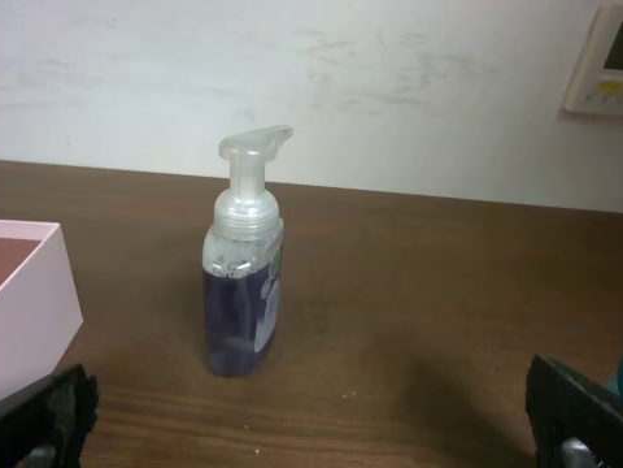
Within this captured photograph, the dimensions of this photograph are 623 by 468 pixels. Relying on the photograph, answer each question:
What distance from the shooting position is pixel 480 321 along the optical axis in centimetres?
38.9

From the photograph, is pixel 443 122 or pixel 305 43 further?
pixel 443 122

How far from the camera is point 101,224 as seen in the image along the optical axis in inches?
18.65

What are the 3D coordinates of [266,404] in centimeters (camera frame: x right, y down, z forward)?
(-3.1, 11.8, 28.9)

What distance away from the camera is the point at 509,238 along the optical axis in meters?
0.54

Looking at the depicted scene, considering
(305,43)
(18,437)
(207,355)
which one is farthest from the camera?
(305,43)

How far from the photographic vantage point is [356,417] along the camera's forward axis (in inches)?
11.31

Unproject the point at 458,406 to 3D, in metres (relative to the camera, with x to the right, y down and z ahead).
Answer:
(0.105, 0.123, 0.305)

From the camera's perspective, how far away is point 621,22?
0.51 metres

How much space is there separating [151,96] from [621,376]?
568 millimetres

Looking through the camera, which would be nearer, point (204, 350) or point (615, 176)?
point (204, 350)

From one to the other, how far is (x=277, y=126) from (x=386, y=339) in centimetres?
34.3

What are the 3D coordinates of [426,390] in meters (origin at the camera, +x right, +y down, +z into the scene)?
(0.084, 0.115, 0.314)

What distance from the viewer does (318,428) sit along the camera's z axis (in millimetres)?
277

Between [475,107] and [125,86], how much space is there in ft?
1.54

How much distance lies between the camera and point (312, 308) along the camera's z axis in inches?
15.03

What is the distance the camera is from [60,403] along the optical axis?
80mm

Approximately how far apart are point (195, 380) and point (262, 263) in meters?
0.11

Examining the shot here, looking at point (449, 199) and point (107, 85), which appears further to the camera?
point (449, 199)

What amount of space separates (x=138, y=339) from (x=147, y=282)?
7.5 cm

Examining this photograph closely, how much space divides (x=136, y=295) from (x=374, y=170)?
0.38 meters

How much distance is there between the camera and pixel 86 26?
51.4 cm

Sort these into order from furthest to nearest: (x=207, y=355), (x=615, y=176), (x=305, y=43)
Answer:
1. (x=615, y=176)
2. (x=305, y=43)
3. (x=207, y=355)
